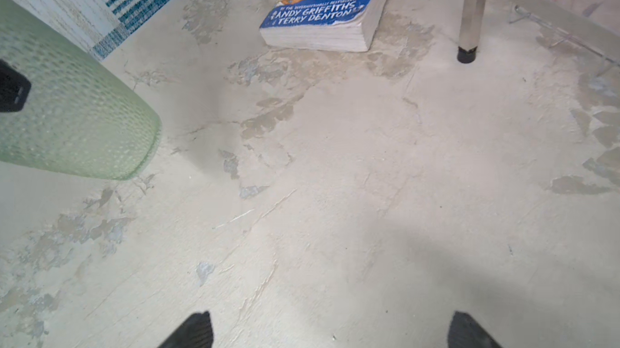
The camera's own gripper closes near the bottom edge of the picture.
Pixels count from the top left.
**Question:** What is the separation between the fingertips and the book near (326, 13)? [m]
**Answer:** Approximately 0.300 m.

